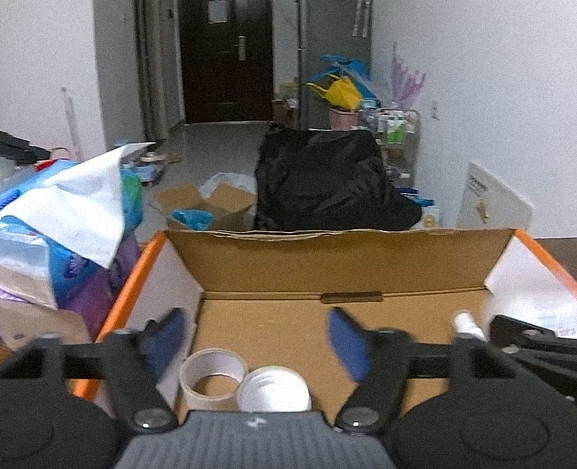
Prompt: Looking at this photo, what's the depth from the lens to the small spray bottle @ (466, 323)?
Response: Roughly 9.9in.

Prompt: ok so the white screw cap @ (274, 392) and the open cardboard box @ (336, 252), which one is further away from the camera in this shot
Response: The open cardboard box.

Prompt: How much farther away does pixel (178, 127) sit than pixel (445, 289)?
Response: Roughly 148.3in.

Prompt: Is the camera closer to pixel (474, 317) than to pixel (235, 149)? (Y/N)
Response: Y

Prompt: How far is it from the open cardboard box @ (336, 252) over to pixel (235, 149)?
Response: Best guess: 125.2in.

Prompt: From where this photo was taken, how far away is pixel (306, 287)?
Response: The camera is 12.3in from pixel (306, 287).

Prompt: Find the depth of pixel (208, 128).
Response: It's about 160.7in away.

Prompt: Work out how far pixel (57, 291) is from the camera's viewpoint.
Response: Looks like 7.5in.

